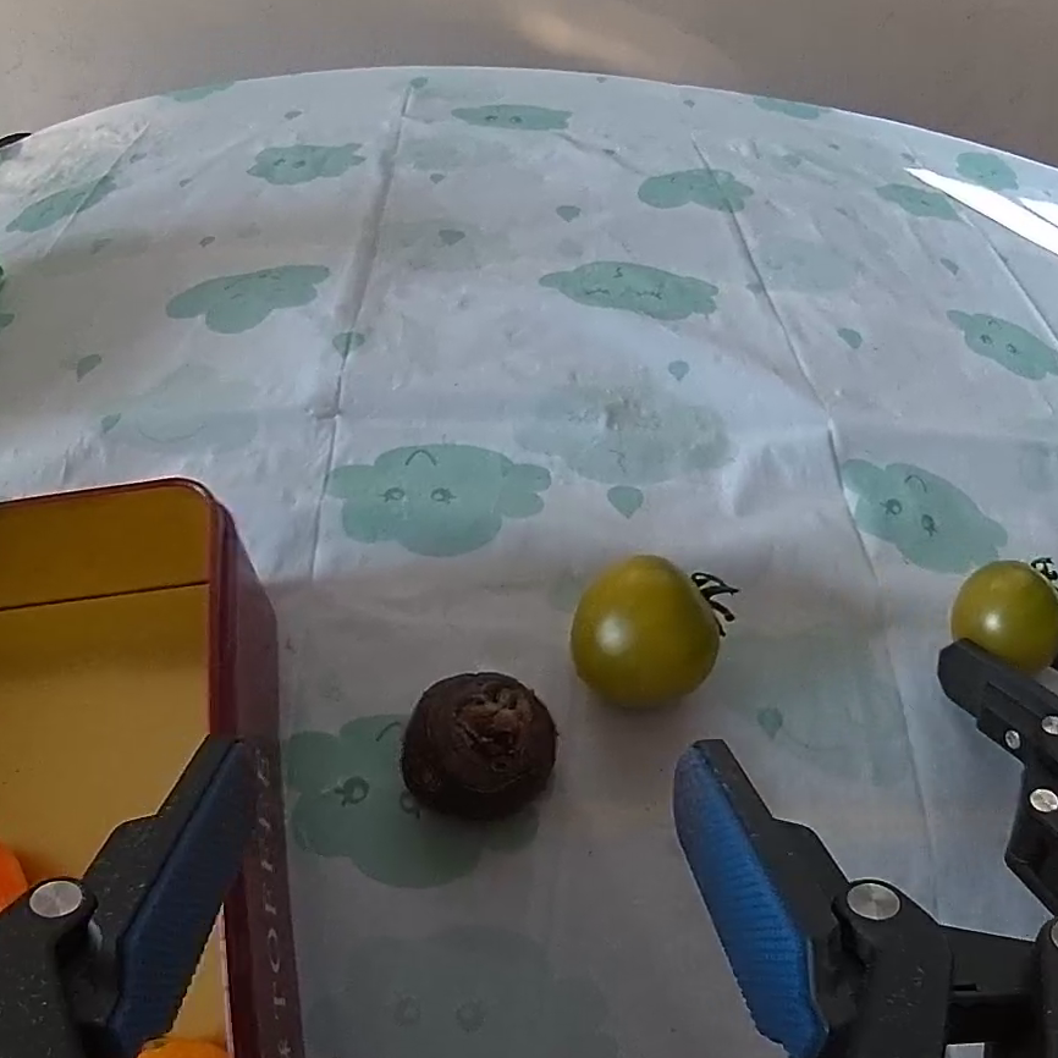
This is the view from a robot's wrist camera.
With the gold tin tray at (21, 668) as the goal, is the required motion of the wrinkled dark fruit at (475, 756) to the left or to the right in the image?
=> left
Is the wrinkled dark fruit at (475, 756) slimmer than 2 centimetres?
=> no
